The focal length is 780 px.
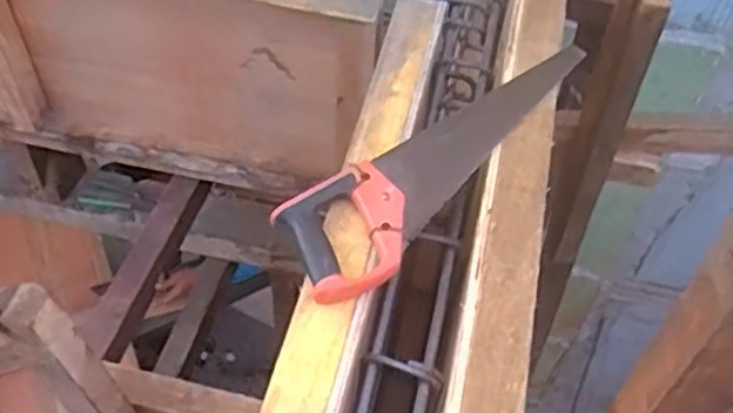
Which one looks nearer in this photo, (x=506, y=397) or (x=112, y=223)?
(x=506, y=397)

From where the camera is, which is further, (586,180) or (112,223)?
(112,223)

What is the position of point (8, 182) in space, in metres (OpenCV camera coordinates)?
(-0.716, -0.048, 1.557)

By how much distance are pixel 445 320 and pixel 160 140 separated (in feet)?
2.370

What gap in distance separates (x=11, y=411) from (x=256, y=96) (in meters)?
1.213

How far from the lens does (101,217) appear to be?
5.022ft

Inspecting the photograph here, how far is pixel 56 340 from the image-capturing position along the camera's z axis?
845 mm

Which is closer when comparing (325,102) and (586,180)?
(325,102)

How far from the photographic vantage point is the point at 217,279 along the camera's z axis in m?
1.549

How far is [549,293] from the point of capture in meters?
1.585

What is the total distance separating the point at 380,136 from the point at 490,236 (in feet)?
0.569

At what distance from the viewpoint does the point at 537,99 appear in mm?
920

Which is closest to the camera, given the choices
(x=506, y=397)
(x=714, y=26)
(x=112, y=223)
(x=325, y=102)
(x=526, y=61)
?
(x=506, y=397)

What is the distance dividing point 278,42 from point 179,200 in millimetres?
347

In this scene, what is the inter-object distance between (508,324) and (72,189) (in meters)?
1.089

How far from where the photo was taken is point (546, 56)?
0.966 meters

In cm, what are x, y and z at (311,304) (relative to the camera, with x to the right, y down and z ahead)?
(-5.2, 9.3, 73.8)

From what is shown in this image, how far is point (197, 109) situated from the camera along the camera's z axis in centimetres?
125.8

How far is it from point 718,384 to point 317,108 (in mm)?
745

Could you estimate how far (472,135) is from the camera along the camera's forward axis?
890 millimetres

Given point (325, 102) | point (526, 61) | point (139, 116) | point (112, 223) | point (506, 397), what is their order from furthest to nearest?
point (112, 223) → point (139, 116) → point (325, 102) → point (526, 61) → point (506, 397)

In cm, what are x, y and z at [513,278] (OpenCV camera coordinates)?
(14.6, 7.2, 77.3)

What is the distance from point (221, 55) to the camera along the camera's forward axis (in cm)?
115.2
